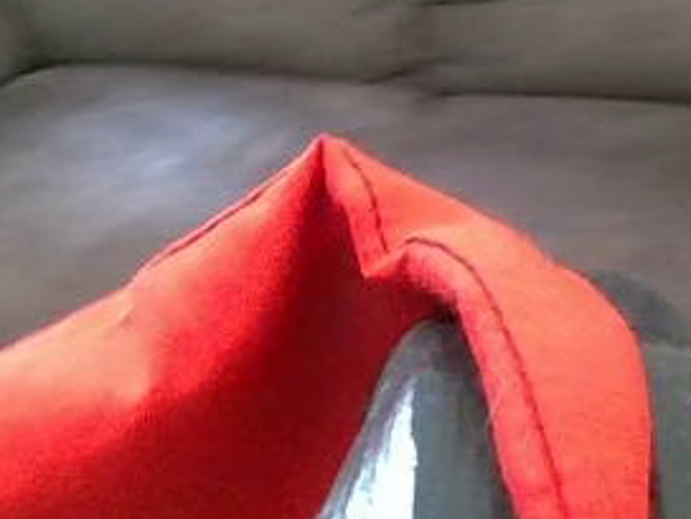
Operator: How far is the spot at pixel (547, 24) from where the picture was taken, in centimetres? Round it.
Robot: 96
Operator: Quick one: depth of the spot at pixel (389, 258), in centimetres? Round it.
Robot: 8
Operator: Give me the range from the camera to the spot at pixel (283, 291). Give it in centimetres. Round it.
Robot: 9
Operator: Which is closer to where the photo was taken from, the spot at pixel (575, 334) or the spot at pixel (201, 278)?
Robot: spot at pixel (575, 334)
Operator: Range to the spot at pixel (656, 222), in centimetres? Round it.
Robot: 79
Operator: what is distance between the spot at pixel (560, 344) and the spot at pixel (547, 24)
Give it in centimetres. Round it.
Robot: 94
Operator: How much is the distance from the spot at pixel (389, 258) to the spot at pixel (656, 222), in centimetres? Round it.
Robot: 75
